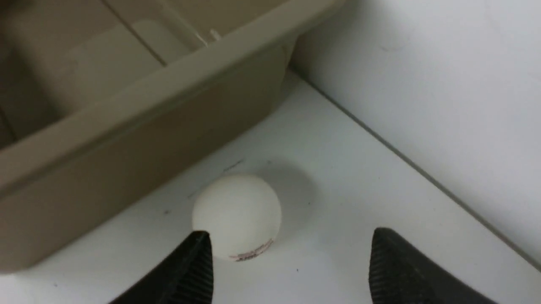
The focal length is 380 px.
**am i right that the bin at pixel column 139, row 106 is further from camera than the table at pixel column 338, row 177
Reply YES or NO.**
NO.

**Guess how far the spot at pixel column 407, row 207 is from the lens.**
That's 19.6 cm.

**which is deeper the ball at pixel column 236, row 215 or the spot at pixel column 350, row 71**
It's the spot at pixel column 350, row 71.

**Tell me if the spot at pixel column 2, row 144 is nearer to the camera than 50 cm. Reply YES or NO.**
YES.

